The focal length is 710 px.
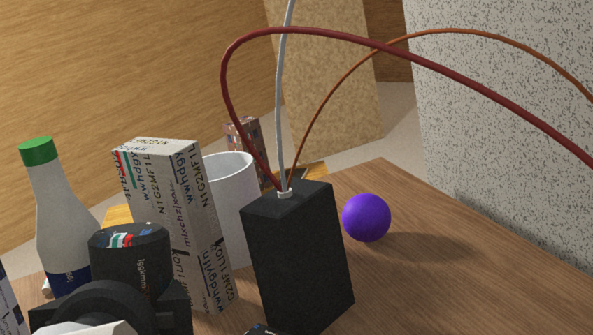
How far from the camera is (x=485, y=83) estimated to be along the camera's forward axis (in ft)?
2.868

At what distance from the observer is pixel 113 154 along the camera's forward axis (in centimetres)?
72.3

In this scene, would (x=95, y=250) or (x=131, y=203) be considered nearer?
(x=95, y=250)

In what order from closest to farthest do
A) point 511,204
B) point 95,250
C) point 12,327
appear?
1. point 95,250
2. point 12,327
3. point 511,204

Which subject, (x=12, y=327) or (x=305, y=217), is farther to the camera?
(x=12, y=327)

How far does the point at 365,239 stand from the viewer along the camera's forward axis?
79.6 centimetres

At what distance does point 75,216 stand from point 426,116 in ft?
1.910

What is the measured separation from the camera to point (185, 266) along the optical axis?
28.73 inches

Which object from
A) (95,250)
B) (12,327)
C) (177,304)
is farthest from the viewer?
(12,327)

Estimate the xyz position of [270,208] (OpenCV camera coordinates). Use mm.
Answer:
(-23, 36, 627)

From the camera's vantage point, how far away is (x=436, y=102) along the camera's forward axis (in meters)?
1.006

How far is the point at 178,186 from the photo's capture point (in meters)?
0.681

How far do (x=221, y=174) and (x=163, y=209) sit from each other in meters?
0.168

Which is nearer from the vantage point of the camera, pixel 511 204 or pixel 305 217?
pixel 305 217

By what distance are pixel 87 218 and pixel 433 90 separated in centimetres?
55.1

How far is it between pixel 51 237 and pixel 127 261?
0.085 metres

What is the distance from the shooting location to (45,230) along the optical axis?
0.628 metres

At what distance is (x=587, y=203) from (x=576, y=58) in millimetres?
161

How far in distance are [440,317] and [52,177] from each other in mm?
374

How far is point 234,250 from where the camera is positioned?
0.810 meters

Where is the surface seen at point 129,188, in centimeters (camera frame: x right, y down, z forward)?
(-17.3, 2.2, 73.1)

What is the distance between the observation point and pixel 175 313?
1.792 ft

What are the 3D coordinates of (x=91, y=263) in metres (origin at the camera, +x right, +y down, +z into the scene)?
(-0.176, 0.083, 0.608)
